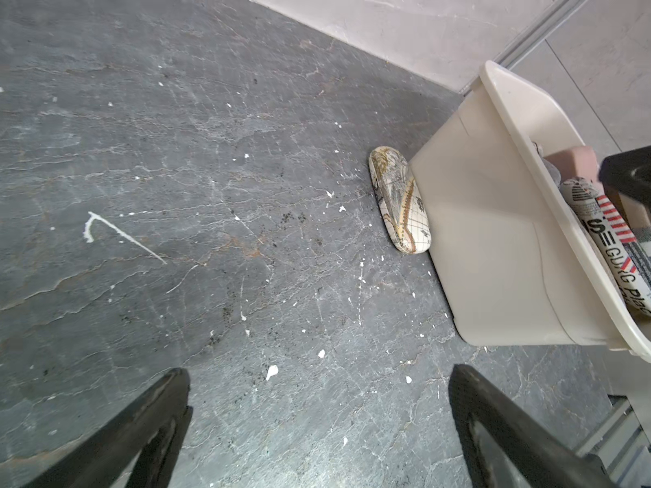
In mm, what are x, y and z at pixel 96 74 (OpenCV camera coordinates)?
(-225, -157, 258)

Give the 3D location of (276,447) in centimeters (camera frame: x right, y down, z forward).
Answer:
(-4.0, 15.4, 22.7)

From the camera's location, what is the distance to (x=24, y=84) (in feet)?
0.739

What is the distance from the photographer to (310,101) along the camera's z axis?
0.403m

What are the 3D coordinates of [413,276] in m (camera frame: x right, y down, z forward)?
(0.120, 0.041, 0.377)

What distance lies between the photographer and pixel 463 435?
90 mm

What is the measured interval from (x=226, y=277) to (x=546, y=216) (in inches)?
12.36

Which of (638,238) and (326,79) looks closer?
(638,238)

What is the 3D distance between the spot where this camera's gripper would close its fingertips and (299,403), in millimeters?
174

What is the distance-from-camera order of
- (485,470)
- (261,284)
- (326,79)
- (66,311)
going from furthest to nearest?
1. (326,79)
2. (261,284)
3. (66,311)
4. (485,470)

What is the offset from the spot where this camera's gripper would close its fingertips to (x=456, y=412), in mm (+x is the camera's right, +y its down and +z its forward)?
(46, 6, -2)

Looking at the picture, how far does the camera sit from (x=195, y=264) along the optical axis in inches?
9.60

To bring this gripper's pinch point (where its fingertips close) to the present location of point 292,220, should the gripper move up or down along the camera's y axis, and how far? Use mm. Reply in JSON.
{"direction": "up", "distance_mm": 73}

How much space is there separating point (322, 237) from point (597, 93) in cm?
66.4

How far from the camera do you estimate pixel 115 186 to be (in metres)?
0.233

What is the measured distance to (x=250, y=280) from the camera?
26.4 centimetres

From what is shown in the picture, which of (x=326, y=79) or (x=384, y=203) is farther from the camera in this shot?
(x=326, y=79)

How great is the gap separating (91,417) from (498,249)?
39.0 cm

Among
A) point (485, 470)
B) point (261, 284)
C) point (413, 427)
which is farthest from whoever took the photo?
point (413, 427)

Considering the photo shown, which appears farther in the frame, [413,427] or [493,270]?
[493,270]

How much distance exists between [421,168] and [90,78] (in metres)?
0.398

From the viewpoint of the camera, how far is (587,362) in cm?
52.1

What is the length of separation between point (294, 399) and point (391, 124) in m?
0.442

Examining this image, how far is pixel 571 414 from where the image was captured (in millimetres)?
436

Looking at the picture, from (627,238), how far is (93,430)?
0.493 metres

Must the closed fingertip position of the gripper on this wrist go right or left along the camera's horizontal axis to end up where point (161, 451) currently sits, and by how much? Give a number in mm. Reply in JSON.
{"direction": "left", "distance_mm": 47}

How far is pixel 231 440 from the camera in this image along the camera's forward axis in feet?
0.700
